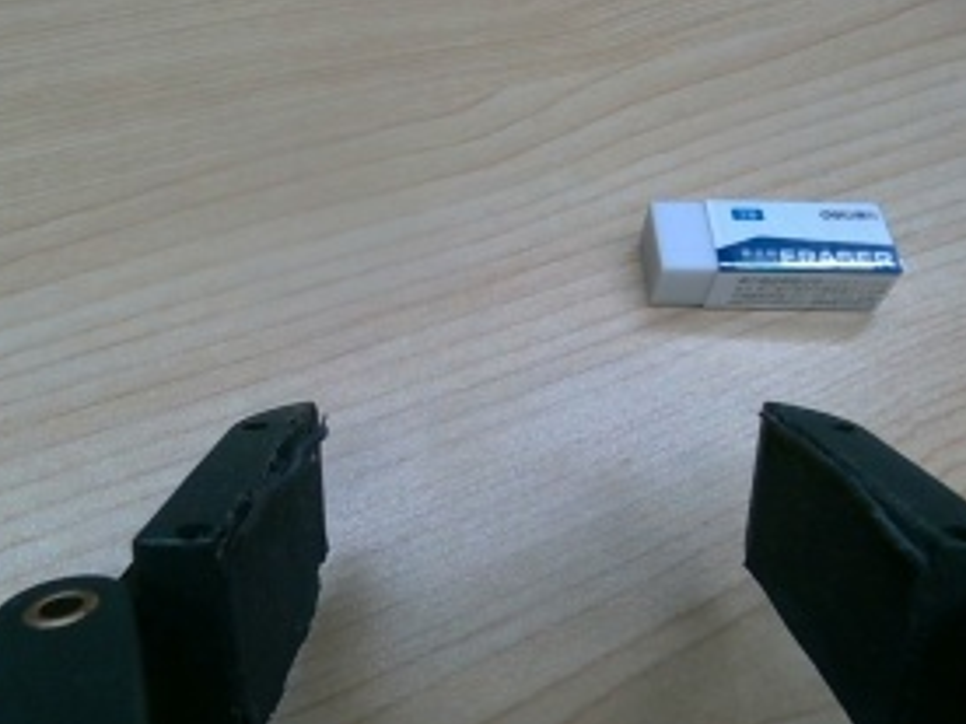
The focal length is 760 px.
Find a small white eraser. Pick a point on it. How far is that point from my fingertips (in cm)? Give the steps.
Where the fingertips would meet: at (530, 463), depth ~ 11.4 cm
Small white eraser: at (736, 253), depth ~ 13.5 cm
Ahead = object depth - fingertip depth = 13.5 - 11.4 = 2.1 cm
Right of the fingertips ~ 3.8 cm
Down from the fingertips ~ -3.6 cm
Distance = sqrt(ahead**2 + right**2 + down**2) = sqrt(2.1**2 + 3.8**2 + (-3.6)**2) = 5.6 cm
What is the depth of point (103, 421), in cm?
12.7
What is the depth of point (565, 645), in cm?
11.0
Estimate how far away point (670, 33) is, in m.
0.19
